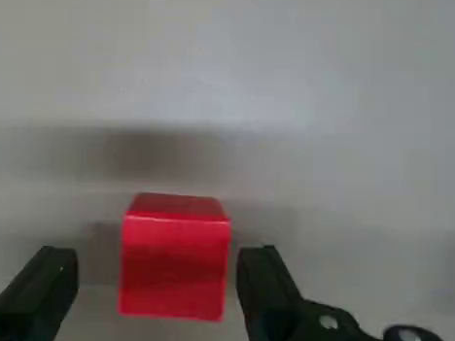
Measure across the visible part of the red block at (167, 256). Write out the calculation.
Actual size ≈ 4.9 cm
Opposite edges: (120, 253), (227, 260)
Size in the image = √((227 - 120)² + (260 - 253)²) = 107 px
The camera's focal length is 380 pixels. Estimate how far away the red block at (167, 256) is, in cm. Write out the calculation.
Depth = focal length · actual size / size in the image = 380 · 4.9 / 107 = 17.4 cm
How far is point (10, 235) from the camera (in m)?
0.22
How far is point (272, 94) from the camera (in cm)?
21.6
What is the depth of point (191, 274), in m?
0.17
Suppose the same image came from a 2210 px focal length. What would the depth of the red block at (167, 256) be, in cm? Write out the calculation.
Depth = focal length · actual size / size in the image = 2210 · 4.9 / 107 = 101.2 cm
